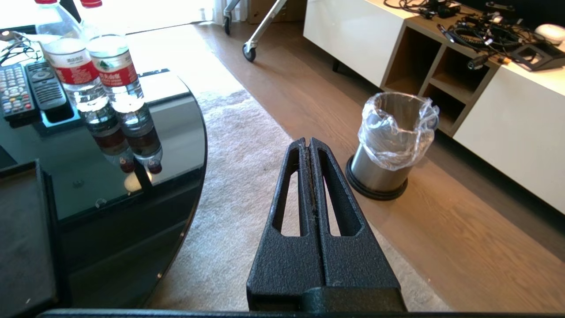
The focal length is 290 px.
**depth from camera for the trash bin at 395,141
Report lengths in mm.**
Somewhere near 807 mm.

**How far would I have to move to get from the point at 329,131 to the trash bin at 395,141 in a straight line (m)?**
Estimated: 0.472 m.

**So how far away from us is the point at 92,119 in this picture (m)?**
I'd estimate 0.534 m.

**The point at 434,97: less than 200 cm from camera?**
Yes

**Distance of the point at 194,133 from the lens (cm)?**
Roughly 53.2 cm.

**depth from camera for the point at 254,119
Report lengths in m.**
Somewhere near 1.270 m.

